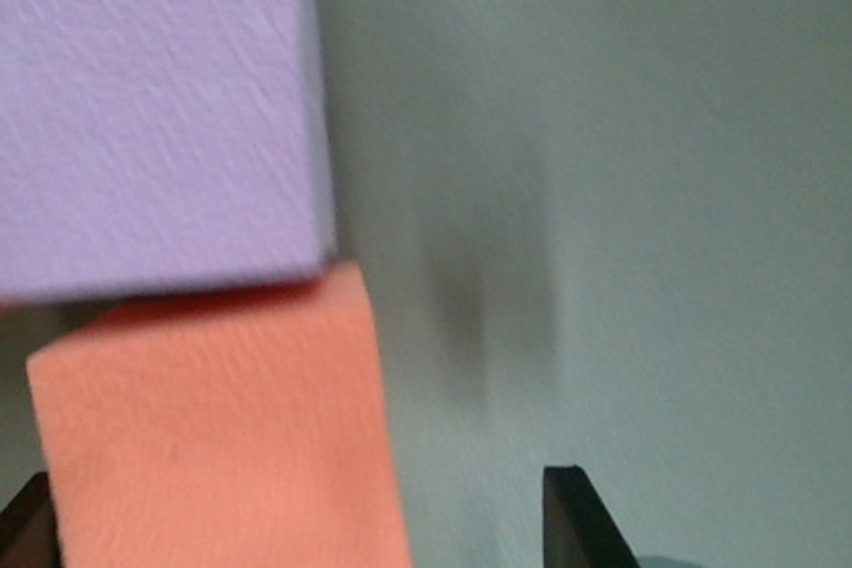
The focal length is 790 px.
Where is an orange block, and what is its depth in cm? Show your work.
Pixel: (233, 540)
Opposite edges: (57, 512), (389, 455)
Size in the image = sqrt((389 - 57)^2 + (512 - 455)^2) = 337 px
Actual size ≈ 5.5 cm
Depth = focal length * actual size / size in the image = 790 * 5.5 / 337 = 12.9 cm
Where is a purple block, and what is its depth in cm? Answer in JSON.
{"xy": [144, 76], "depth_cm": 13.4}
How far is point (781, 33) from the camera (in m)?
0.194
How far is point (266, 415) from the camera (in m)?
0.126
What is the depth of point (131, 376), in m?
0.127
